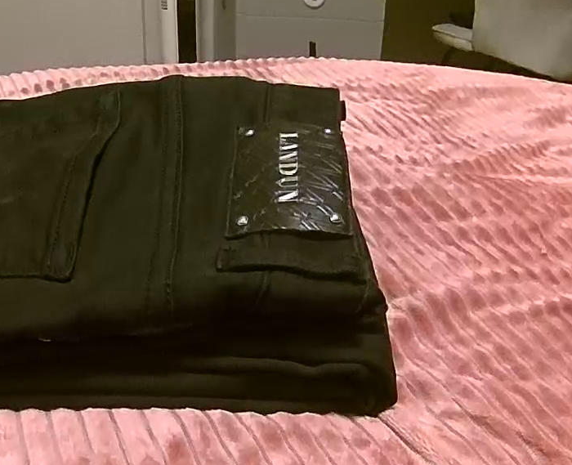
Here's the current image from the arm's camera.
- the point at (73, 230) depth estimate (cm): 27.4
- farthest of the point at (357, 87) and the point at (104, 350): point at (357, 87)
- farther target (the point at (177, 9), the point at (481, 391)): point at (177, 9)
- distance between the point at (73, 230) and the point at (177, 9) (cm): 154.2
- the point at (106, 202) distance from lens (cm): 29.3
